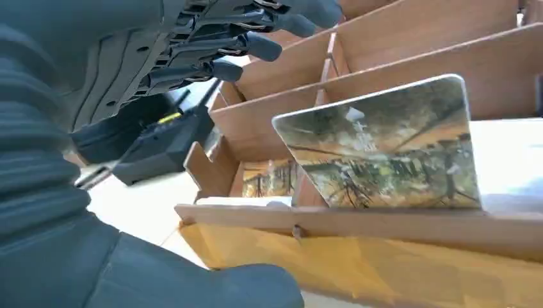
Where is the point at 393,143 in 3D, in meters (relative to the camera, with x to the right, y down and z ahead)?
(0.034, -0.005, 0.082)

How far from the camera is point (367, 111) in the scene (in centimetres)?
7.7

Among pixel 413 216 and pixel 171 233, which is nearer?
pixel 413 216

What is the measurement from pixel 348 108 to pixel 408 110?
16 millimetres

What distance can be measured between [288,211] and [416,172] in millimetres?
59

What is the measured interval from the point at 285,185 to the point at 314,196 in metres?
0.070

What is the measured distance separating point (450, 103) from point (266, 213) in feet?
0.306

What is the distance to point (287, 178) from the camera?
0.665 feet

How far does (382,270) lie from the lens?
12.2 centimetres

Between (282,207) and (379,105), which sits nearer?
(379,105)

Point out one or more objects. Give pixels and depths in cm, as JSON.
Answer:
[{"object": "divider", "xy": [358, 225], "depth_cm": 11.2}]

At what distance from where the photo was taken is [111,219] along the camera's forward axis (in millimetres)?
386

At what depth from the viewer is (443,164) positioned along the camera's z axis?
81 mm

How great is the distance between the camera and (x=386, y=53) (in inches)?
7.26

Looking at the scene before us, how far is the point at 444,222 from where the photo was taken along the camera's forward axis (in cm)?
9.3

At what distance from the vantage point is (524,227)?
0.081m

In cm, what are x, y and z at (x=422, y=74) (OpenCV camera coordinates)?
(7.1, -4.1, 13.4)

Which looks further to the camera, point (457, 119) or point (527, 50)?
point (527, 50)
